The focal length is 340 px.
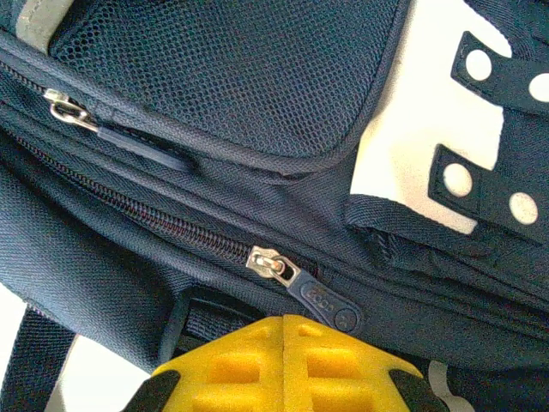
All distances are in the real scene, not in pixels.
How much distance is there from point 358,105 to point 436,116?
0.144 ft

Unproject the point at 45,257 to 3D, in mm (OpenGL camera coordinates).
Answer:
(-68, -14, -99)

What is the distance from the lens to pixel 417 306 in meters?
0.130

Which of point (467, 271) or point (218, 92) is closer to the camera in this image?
point (218, 92)

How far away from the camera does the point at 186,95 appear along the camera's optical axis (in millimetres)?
103

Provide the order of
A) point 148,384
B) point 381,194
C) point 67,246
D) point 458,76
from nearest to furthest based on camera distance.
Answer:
point 148,384 < point 67,246 < point 381,194 < point 458,76

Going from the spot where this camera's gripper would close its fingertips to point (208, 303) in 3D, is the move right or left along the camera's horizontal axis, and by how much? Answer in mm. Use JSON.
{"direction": "left", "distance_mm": 24}

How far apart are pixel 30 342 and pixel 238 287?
0.085 metres

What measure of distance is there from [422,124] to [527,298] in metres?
0.082

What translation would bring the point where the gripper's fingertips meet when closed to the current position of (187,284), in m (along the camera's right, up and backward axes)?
(-0.031, 0.009, -0.020)

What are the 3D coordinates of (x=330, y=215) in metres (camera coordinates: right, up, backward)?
(0.021, -0.002, -0.124)

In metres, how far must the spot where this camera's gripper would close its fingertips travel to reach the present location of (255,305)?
0.025

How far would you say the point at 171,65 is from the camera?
0.341 ft

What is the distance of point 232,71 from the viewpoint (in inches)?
4.30

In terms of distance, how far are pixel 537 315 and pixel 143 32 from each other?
0.183 metres

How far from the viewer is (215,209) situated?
0.371ft

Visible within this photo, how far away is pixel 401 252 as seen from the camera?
0.124m

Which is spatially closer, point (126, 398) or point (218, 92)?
point (218, 92)

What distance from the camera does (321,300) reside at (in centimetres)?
11.8

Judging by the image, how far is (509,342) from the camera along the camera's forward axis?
0.137 m

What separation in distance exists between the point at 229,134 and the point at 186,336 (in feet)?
0.212

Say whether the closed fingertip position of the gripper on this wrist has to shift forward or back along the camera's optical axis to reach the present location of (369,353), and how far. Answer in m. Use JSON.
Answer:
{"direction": "back", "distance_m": 0.024}

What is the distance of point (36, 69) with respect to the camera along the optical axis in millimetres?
97

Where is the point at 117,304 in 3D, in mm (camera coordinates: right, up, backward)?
(-48, -29, -103)

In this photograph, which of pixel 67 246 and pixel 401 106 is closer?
pixel 67 246

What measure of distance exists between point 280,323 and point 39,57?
9.7cm

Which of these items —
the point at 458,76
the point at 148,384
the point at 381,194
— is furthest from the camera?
the point at 458,76
